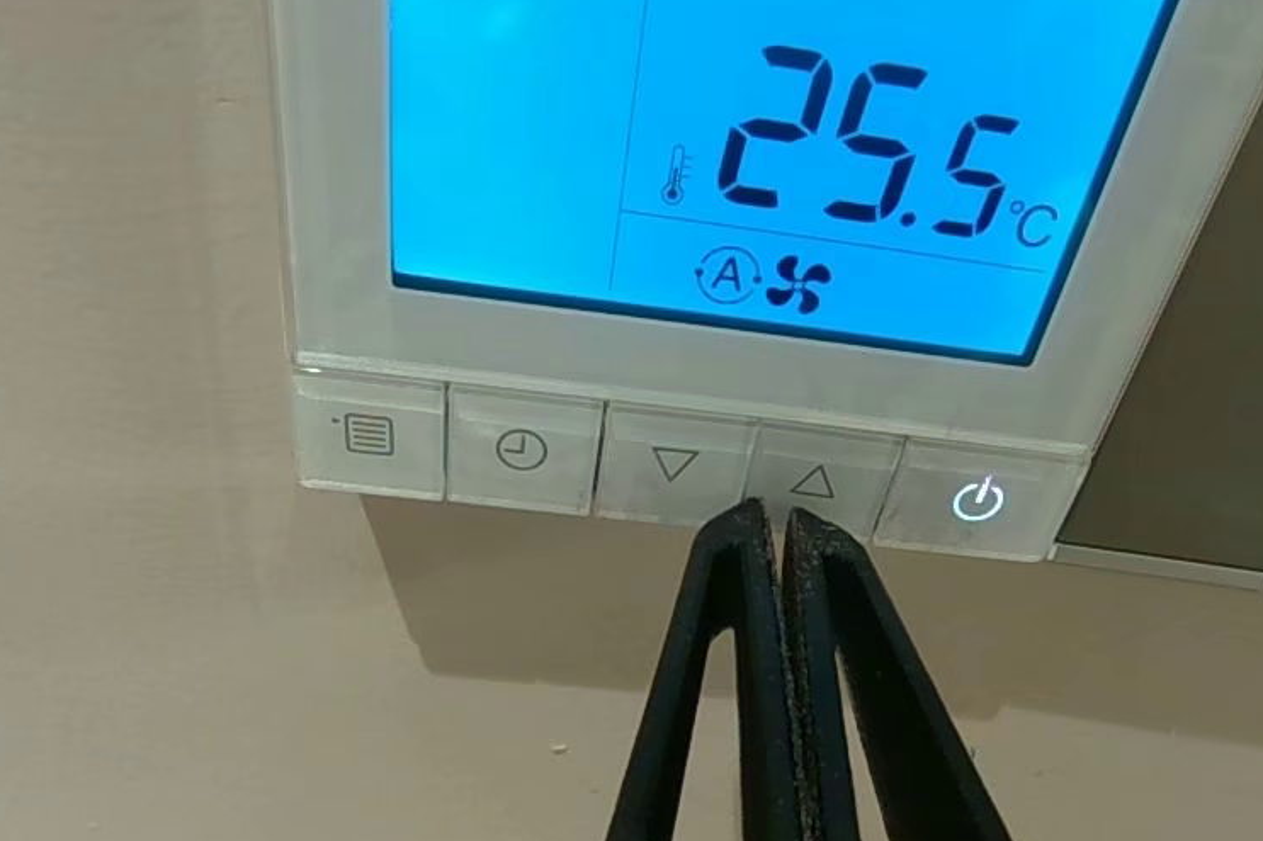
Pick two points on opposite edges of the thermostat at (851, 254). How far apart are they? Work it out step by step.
True span ≈ 8.6 cm
Endpoints: (289, 254), (1183, 254)
Apparent span = 1183 - 289 = 894 px
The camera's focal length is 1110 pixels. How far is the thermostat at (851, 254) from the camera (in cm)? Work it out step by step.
Distance = focal length * true span / apparent span = 1110 * 8.6 / 894 = 10.7 cm
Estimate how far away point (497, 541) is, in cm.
14.7
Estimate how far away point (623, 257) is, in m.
0.106
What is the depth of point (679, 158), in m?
0.100
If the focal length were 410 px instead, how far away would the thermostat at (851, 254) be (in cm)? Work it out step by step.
Distance = focal length * true span / apparent span = 410 * 8.6 / 894 = 3.9 cm
